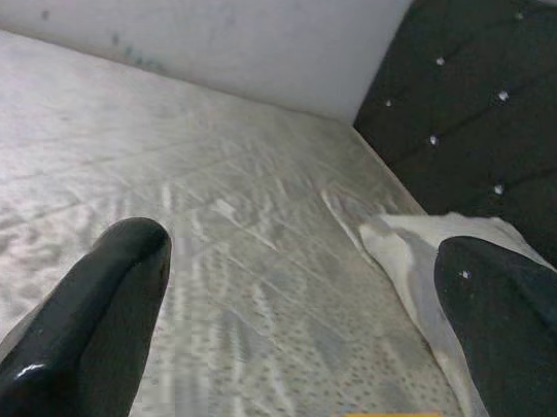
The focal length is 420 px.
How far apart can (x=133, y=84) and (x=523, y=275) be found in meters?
1.222

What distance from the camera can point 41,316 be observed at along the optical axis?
6.4cm

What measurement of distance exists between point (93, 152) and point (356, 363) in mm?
621

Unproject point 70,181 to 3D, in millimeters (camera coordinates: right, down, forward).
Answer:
(-359, -46, 727)

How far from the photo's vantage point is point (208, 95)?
129.9 centimetres

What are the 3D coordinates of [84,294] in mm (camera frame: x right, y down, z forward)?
(-32, 14, 68)

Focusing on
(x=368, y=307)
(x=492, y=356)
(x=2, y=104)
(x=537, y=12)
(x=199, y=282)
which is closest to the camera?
(x=492, y=356)

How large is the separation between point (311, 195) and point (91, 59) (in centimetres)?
74.8

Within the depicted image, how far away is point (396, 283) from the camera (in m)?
0.789

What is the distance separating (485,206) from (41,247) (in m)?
0.924

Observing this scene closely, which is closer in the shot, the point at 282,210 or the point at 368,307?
the point at 368,307

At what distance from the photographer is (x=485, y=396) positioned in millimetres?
80

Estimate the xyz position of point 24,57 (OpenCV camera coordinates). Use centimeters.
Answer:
(-63.3, -37.7, 105.7)

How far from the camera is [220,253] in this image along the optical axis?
28.10 inches

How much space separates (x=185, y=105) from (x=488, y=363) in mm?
1182

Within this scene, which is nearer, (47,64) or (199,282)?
(199,282)

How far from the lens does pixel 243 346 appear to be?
1.872 ft

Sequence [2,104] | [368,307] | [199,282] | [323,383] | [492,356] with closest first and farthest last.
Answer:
1. [492,356]
2. [323,383]
3. [199,282]
4. [368,307]
5. [2,104]

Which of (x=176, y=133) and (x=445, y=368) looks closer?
(x=445, y=368)

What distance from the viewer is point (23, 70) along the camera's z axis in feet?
3.274

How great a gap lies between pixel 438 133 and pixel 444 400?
2.498 feet

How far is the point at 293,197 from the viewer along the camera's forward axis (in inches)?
38.28

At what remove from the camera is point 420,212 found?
1.145m
